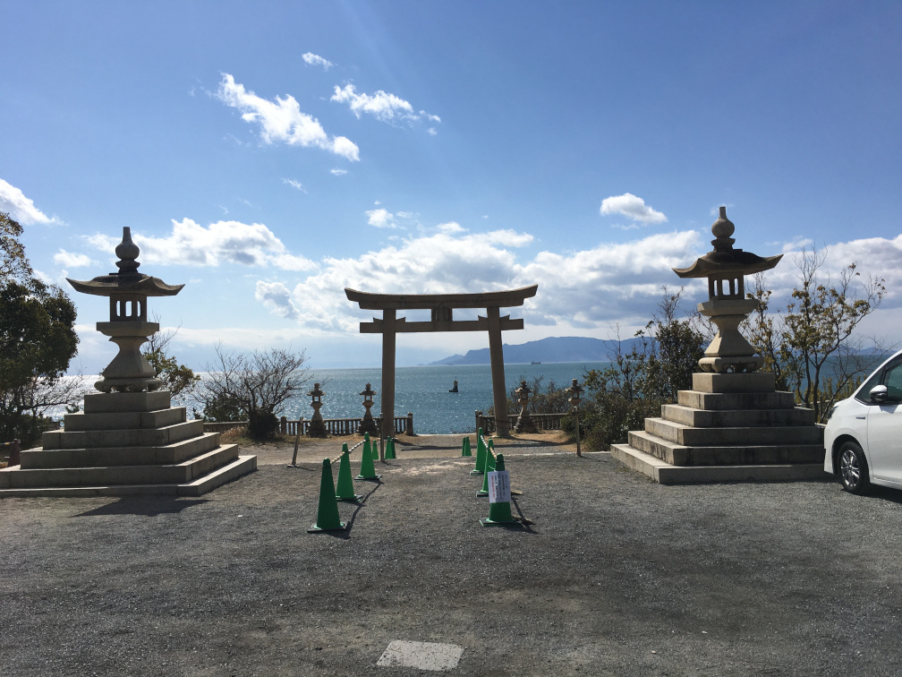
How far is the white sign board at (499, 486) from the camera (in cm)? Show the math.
Edges: (498, 471), (498, 502)
True size ≈ 32.0 cm
Apparent size = 502 − 471 = 31 px
Focal length ≈ 590 px
Distance from the camera = focal length × true size ÷ apparent size = 590 × 32.0 ÷ 31 = 609.0 cm
